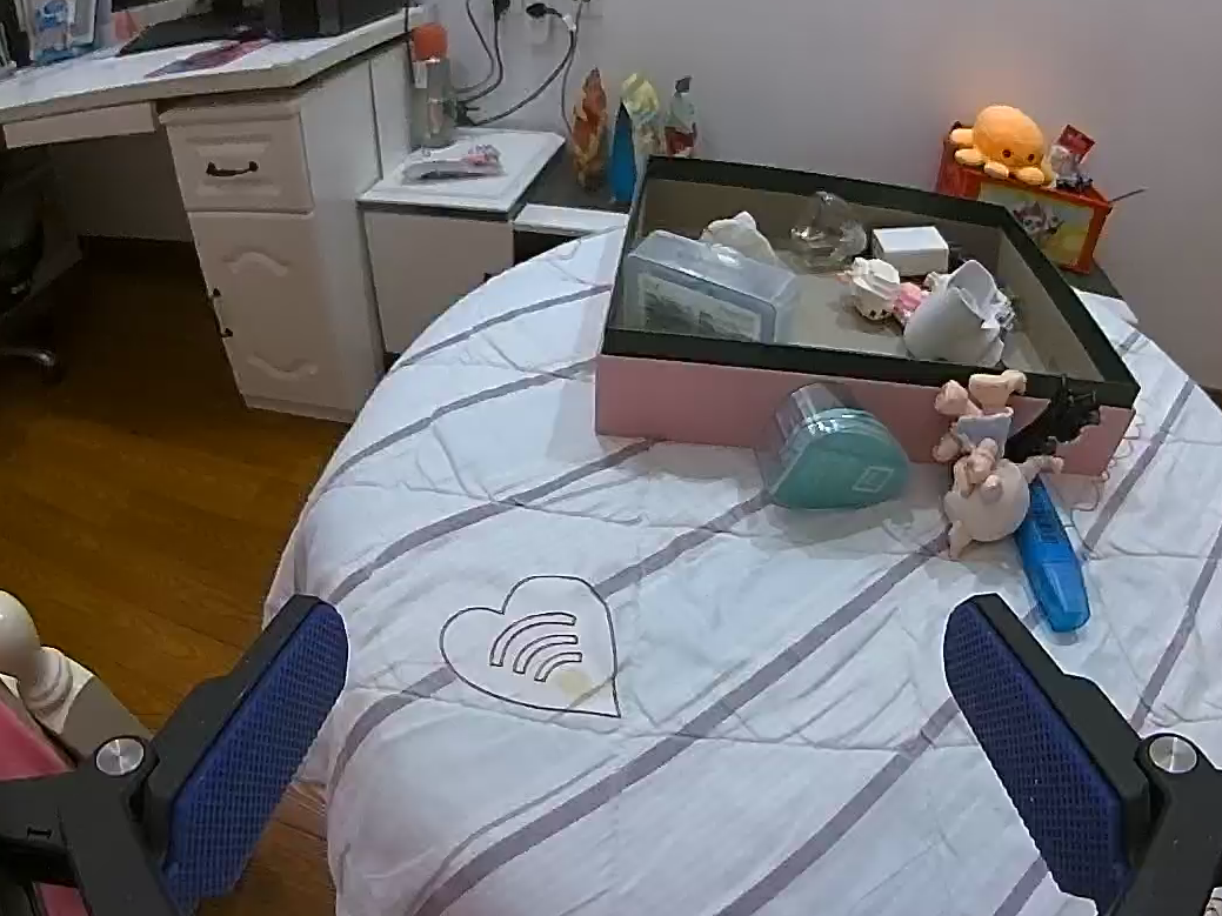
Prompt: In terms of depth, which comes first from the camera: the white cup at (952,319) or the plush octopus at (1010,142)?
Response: white cup

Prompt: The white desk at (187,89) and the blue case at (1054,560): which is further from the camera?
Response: white desk

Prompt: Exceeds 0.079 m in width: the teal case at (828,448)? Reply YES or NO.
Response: NO

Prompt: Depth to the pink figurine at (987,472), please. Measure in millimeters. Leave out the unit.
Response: 287

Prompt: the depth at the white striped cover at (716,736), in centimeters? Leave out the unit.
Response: 23.1

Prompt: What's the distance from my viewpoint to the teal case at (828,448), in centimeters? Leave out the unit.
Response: 29.9

